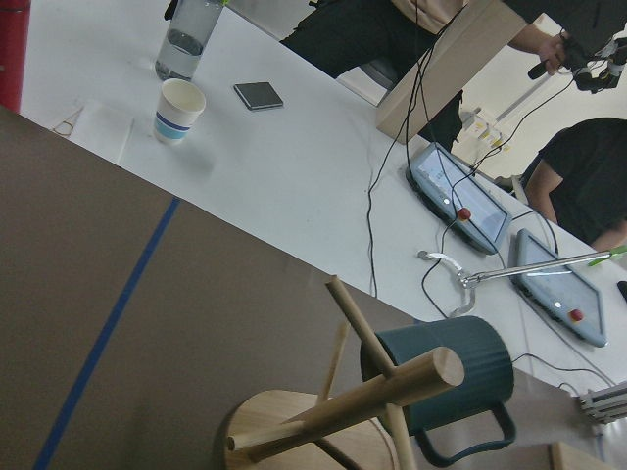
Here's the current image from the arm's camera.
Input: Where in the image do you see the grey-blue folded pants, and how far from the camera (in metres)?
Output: I don't see the grey-blue folded pants anywhere in the frame.
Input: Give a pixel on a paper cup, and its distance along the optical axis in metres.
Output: (179,109), 0.707 meters
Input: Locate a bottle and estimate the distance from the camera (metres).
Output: (186,40), 0.784 meters
